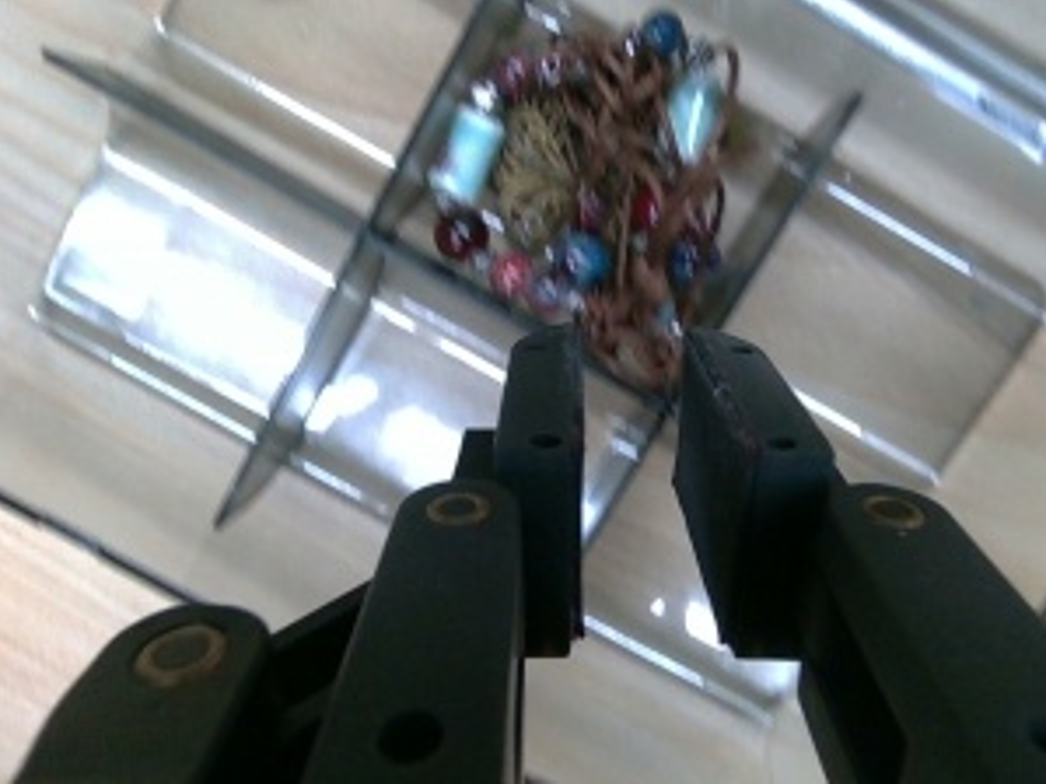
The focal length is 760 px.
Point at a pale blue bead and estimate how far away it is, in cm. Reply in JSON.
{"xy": [474, 141], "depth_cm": 14.3}
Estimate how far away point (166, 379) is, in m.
0.159
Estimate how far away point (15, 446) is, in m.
0.164
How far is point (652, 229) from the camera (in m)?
0.139
